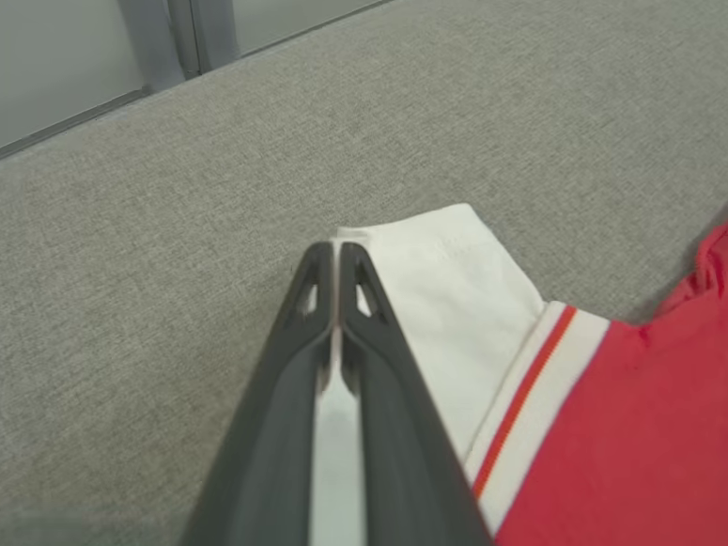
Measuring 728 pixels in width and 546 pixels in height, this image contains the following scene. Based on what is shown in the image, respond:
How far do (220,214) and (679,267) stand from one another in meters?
0.192

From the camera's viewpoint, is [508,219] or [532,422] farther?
[508,219]

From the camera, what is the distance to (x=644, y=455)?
0.166 m

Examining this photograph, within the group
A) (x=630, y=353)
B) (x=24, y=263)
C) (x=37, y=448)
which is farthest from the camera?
(x=630, y=353)

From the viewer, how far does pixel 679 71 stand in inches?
10.22

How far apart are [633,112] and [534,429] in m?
0.174

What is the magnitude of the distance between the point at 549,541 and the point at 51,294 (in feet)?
0.594

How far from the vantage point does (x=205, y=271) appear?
0.535 ft

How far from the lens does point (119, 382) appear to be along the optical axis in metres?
0.143

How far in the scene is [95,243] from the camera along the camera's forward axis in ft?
0.529

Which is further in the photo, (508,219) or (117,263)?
(508,219)

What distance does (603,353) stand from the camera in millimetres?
176

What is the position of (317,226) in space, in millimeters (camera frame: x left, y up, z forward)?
(18, 18, 177)

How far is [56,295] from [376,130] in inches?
5.71

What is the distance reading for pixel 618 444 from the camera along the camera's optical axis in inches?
6.52

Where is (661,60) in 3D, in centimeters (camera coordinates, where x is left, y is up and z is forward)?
(-17.0, 12.1, 26.2)

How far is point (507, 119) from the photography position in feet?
0.720

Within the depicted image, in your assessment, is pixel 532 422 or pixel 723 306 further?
pixel 723 306

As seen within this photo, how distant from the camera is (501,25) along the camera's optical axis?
0.836 ft

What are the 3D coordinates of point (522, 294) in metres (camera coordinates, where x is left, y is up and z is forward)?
(-0.059, -0.008, 0.178)

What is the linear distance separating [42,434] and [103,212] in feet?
0.263

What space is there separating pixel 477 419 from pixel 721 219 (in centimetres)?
15.6

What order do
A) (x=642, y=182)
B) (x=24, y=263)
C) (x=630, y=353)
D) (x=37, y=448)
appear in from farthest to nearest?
(x=642, y=182) → (x=630, y=353) → (x=24, y=263) → (x=37, y=448)
